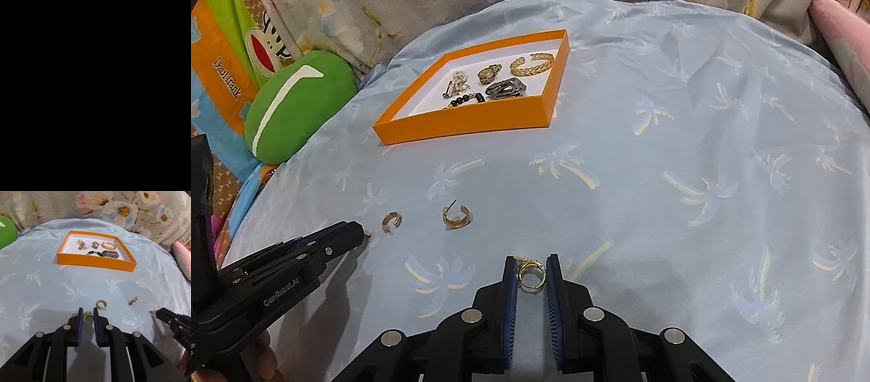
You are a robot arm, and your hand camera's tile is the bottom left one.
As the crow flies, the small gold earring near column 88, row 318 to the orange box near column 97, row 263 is 13.4 cm.
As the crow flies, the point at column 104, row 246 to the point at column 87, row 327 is 28.0 cm.
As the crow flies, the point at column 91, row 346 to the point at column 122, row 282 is 15.2 cm.
